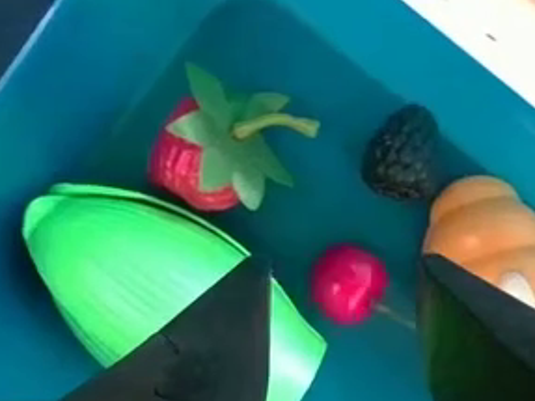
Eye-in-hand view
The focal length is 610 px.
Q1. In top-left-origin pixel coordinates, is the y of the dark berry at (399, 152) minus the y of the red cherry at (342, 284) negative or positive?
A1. negative

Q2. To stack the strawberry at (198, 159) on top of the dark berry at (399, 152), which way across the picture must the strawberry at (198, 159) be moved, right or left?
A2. right

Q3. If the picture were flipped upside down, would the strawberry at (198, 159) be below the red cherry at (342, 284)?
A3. yes

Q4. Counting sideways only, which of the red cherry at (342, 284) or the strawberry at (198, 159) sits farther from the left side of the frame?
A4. the red cherry

